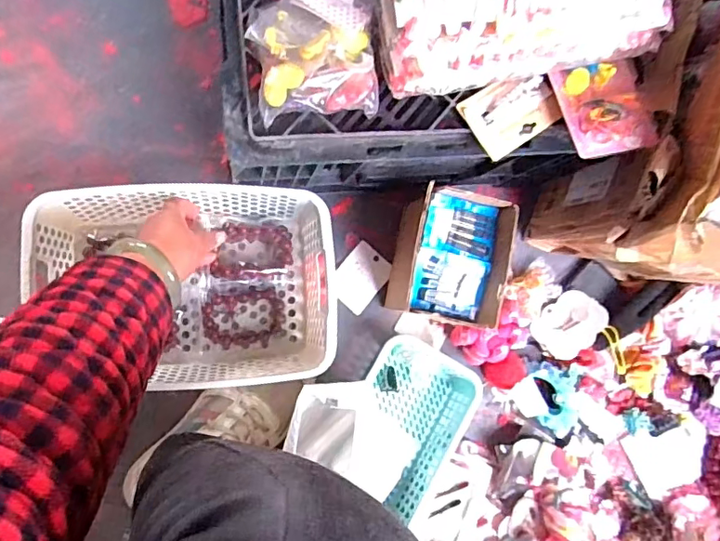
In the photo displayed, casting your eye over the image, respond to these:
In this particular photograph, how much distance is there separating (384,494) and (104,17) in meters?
0.65

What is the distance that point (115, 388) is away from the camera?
315 mm

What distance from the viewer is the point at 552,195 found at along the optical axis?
0.66 meters

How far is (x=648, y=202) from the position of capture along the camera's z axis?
483 mm

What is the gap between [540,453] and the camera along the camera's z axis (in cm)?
66.0

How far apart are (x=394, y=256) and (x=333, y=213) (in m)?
0.09

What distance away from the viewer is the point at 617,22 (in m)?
0.44

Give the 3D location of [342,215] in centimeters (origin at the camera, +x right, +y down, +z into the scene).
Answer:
(-2.4, -6.5, 64.3)

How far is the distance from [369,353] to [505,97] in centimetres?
31.5

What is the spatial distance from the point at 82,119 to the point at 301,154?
294mm

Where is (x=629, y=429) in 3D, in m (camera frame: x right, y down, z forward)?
(0.345, 0.208, 0.707)

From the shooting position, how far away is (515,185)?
66.6 centimetres

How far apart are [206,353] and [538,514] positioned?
444 millimetres

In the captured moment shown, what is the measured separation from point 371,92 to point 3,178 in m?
0.42

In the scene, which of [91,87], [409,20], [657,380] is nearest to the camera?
[409,20]

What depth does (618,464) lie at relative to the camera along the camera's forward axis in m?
0.71

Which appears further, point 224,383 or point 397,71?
point 224,383

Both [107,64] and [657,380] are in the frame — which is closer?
[107,64]

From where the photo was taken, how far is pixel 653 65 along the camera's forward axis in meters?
0.54

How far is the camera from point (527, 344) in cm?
66.8

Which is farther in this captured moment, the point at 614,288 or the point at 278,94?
the point at 614,288

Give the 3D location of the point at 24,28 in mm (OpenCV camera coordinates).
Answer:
(-371, -266, 571)

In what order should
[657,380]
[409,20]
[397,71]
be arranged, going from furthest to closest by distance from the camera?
[657,380], [397,71], [409,20]
